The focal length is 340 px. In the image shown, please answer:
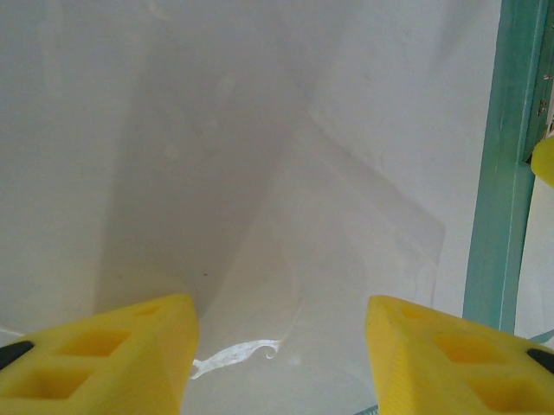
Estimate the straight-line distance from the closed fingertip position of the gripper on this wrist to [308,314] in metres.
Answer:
0.015

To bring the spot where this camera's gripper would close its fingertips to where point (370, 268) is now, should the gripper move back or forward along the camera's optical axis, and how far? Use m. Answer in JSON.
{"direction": "forward", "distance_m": 0.023}

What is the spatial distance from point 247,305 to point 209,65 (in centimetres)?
6.4

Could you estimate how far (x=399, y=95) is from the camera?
116mm

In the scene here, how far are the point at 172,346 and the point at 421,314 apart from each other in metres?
0.059

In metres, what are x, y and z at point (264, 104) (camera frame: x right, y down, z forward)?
(-0.003, -0.028, 0.092)

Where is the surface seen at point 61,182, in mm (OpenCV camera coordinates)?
(-46, -5, 71)

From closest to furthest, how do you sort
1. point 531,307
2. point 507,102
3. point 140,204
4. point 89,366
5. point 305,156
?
point 89,366, point 140,204, point 305,156, point 507,102, point 531,307

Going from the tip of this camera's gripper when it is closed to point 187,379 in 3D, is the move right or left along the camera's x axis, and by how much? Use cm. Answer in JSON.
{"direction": "left", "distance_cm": 2.5}

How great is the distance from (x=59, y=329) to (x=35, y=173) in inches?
1.29

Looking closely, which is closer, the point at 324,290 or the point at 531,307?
the point at 324,290

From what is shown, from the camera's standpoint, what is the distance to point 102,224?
76 millimetres

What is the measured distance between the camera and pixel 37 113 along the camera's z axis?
0.068 m

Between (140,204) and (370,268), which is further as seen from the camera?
(370,268)

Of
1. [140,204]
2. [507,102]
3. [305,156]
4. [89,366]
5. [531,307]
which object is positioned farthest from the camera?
[531,307]

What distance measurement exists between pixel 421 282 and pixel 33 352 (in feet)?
0.413

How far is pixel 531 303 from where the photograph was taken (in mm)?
181

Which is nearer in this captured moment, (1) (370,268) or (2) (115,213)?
(2) (115,213)

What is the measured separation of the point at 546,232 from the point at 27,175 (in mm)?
220

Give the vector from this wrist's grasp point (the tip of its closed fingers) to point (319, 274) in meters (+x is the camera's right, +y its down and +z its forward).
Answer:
(0.013, -0.008, 0.011)

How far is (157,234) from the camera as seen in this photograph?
8.0cm

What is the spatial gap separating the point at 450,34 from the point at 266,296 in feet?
0.379

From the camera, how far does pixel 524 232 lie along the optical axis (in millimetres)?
164

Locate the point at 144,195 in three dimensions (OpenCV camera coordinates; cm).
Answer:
(-3.0, -0.2, 7.9)

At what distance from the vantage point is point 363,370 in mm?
123

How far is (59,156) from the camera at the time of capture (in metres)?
0.070

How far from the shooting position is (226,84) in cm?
8.6
